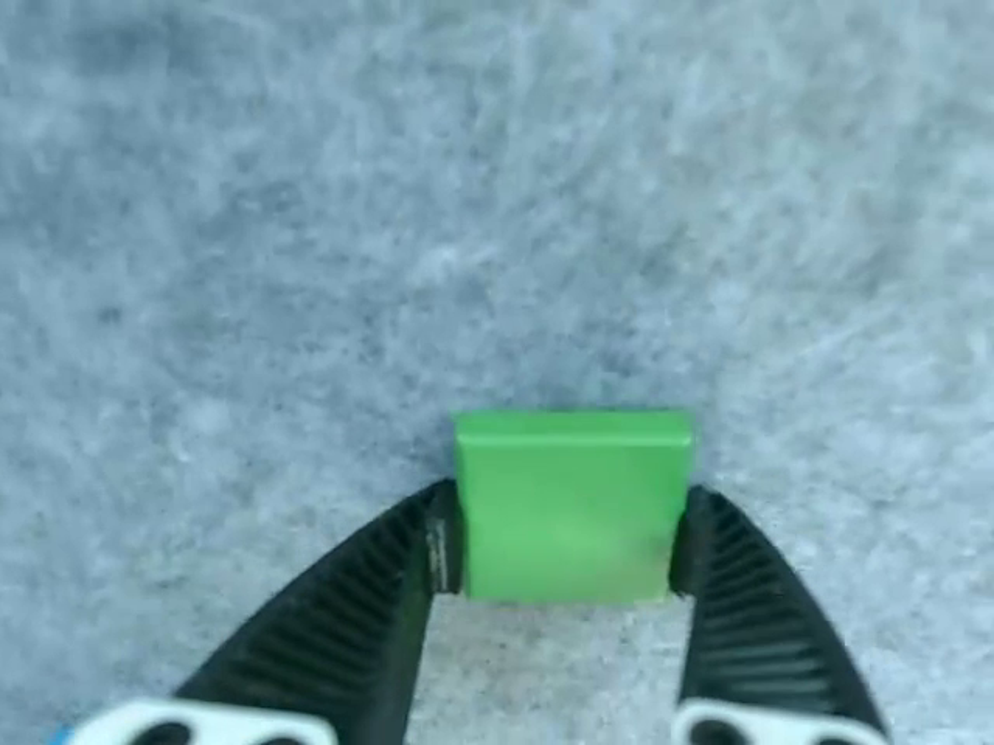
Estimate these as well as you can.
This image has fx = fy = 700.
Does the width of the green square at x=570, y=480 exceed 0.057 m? No.
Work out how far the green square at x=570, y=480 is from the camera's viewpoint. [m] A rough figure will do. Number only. 0.10
